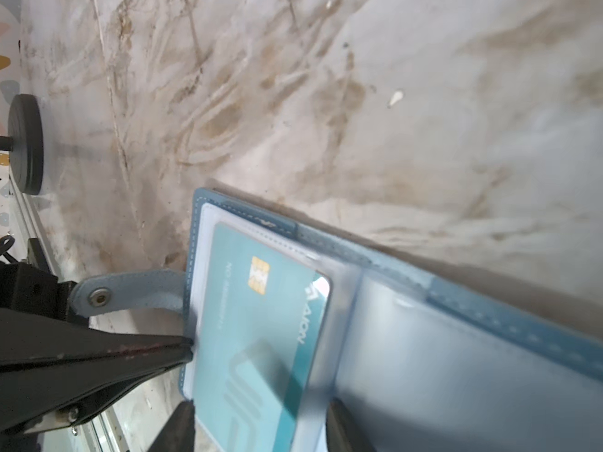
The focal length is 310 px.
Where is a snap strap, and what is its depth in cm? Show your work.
Pixel: (123, 296)
Opposite edges: (125, 273), (127, 309)
Span in pixels = sqrt((127 - 125)^2 + (309 - 273)^2) = 36 px
True span ≈ 1.7 cm
Depth = focal length * true span / span in pixels = 310 * 1.7 / 36 = 14.6 cm
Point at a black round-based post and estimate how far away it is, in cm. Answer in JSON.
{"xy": [27, 143], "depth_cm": 34.4}
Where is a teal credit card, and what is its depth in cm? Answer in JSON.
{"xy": [256, 331], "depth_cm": 10.9}
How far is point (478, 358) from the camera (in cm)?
6.7
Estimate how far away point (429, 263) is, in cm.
7.7
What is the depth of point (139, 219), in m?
0.19
